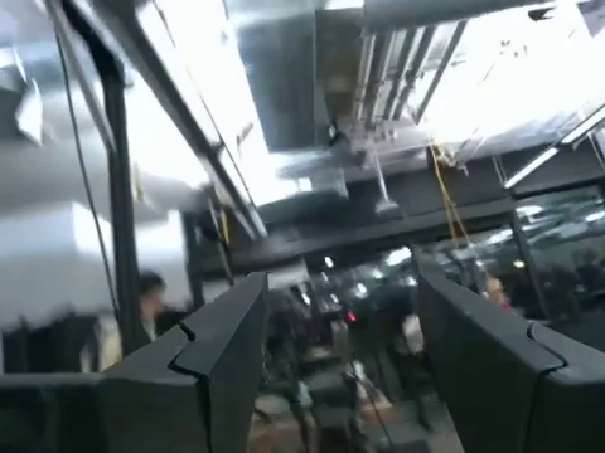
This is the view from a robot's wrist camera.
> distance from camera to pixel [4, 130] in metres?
1.57 metres
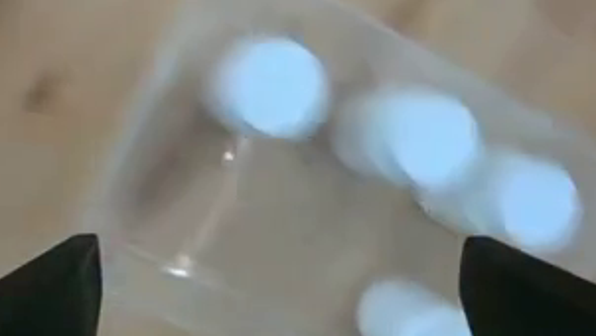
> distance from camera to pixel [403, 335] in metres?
0.28 metres
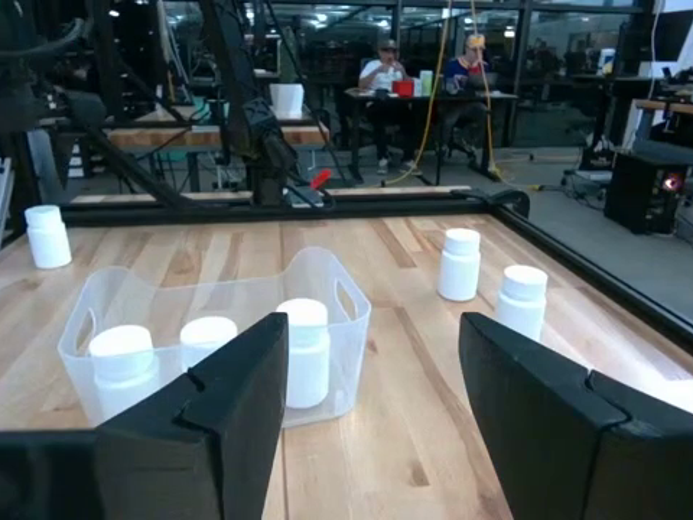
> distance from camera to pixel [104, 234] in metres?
0.68 metres
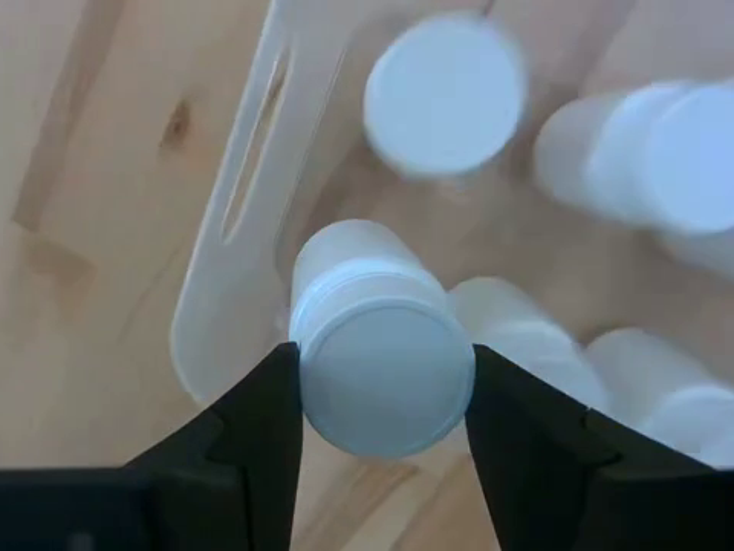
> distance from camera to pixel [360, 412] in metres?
0.10 metres
